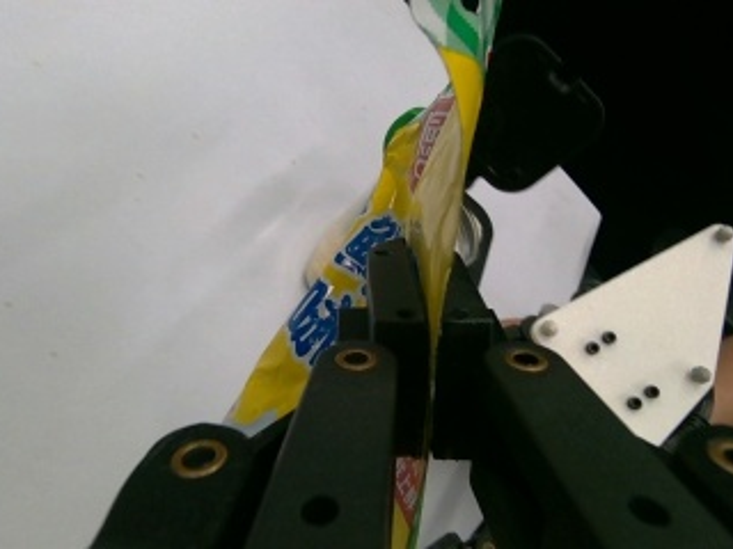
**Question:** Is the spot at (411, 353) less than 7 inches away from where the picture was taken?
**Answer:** Yes.

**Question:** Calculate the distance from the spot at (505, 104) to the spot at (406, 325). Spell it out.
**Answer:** Nine inches.

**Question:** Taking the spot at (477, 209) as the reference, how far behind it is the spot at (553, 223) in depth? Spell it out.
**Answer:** Eight inches.

